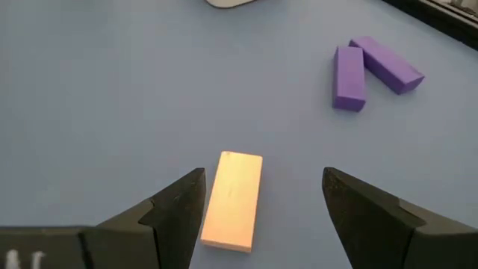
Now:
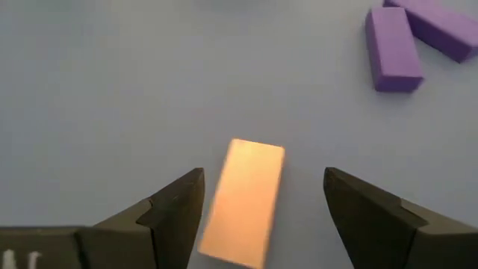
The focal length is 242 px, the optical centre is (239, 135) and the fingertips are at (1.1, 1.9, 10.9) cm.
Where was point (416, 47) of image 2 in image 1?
[365, 78]
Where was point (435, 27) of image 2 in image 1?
[382, 65]
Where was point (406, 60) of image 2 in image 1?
[356, 87]
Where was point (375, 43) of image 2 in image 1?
[336, 73]
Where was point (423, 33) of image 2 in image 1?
[374, 69]
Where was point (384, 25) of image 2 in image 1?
[345, 59]
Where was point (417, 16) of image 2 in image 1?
[371, 55]
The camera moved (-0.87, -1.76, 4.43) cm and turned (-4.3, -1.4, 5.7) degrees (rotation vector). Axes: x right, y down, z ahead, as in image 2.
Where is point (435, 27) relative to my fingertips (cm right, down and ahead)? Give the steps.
Same point in image 1: (382, 65)
Lens distortion: small
Without the rotation = (382, 65) rotated by (4.3, 1.4, -5.7) degrees = (385, 29)
Disparity in x = 385 − 435 = -50 px
Pixels from centre = 385 − 239 = 146 px
Depth = (focal length × move right − pixels from centre × move ahead) ÷ disparity = (242 × (-0.87) − 146 × 4.43) ÷ (-50) = (-210.54 − 646.78) ÷ (-50) = -857.32 ÷ (-50) = 17.1 cm
Right of the camera ≈ 14.0 cm
Down from the camera ≈ -7.8 cm
Offset = (right, down, depth) − fingertips = (14.0, -7.8, 17.1) − (1.1, 1.9, 10.9) = (12.9, -9.7, 6.2) cm
Would the fingertips close on that exact spot? no
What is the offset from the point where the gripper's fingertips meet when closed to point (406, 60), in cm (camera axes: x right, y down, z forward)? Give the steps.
Same point in image 1: (356, 87)
Lens distortion: small
Without the rotation = (356, 87) rotated by (4.3, 1.4, -5.7) degrees = (359, 55)
Disparity in x = 359 − 406 = -47 px
Pixels from centre = 359 − 239 = 120 px
Depth = (focal length × move right − pixels from centre × move ahead) ÷ disparity = (242 × (-0.87) − 120 × 4.43) ÷ (-47) = (-210.54 − 531.6) ÷ (-47) = -742.14 ÷ (-47) = 15.8 cm
Right of the camera = (x − centre x) × depth ÷ focal length = (406 − 239) × 15.8 ÷ 242 = 10.9 cm
Down from the camera = (y − centre y) × depth ÷ focal length = (60 − 135) × 15.8 ÷ 242 = -4.9 cm
Offset = (right, down, depth) − fingertips = (10.9, -4.9, 15.8) − (1.1, 1.9, 10.9) = (9.8, -6.8, 4.9) cm
Would the fingertips close on that exact spot? no
